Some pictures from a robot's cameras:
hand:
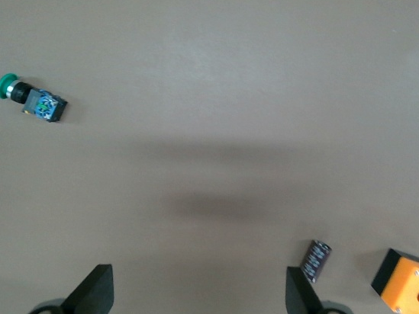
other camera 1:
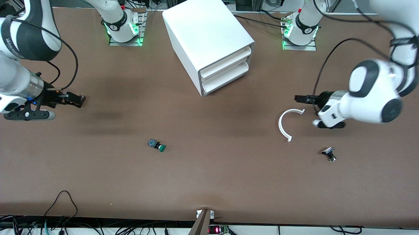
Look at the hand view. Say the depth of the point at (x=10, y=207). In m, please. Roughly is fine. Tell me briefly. About 0.47 meters.
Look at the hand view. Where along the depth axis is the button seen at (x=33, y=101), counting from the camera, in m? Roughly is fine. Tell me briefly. Maybe 0.41 meters.
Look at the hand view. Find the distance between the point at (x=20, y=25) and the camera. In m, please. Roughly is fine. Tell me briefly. 0.42 meters.
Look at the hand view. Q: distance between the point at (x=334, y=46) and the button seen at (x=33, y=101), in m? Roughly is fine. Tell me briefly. Estimated: 0.43 meters.
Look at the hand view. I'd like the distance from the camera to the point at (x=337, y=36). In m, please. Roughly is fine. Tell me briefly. 0.42 meters from the camera.
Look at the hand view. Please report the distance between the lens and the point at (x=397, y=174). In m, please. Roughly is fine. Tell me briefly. 0.45 meters or so.
